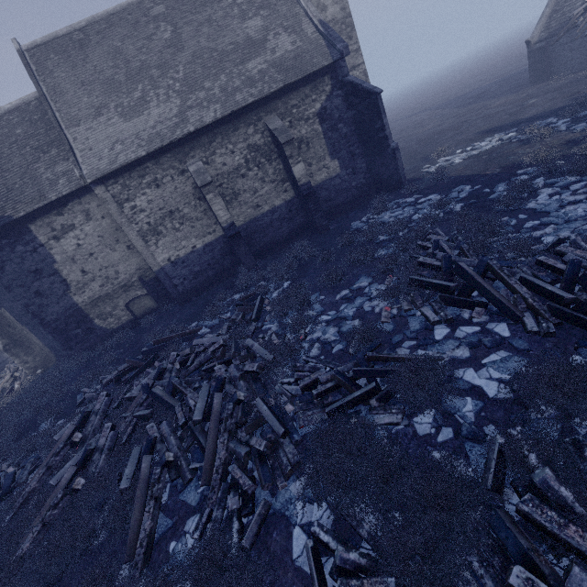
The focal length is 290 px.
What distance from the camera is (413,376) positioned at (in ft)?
17.7

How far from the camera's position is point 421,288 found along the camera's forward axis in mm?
7672

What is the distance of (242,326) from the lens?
10.3 m

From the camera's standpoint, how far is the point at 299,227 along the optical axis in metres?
16.4

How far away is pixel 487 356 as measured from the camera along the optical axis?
215 inches

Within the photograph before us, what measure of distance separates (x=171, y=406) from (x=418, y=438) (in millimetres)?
6079

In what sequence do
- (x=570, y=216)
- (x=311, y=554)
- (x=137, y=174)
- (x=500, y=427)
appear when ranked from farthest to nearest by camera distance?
(x=137, y=174) > (x=570, y=216) > (x=500, y=427) > (x=311, y=554)

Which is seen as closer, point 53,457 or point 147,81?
point 53,457

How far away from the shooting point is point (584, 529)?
115 inches

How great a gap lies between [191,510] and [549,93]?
2934 cm

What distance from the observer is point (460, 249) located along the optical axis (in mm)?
7953

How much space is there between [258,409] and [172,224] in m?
11.2

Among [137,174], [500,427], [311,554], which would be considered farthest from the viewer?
[137,174]

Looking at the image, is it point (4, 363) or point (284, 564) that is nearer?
point (284, 564)

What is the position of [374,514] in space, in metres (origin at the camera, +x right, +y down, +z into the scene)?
(1.12, 3.04, 4.04)

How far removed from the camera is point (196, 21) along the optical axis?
14.1 metres

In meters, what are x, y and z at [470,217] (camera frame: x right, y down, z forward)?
(5.54, -2.36, 9.16)

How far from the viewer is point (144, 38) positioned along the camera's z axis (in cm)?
1388

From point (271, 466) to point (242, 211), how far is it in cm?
1255

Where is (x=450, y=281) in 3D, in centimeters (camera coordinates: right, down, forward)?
(384, -30, 716)

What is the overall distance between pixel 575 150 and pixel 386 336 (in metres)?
9.95

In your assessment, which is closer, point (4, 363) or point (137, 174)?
point (137, 174)

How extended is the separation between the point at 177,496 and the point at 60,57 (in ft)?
61.8
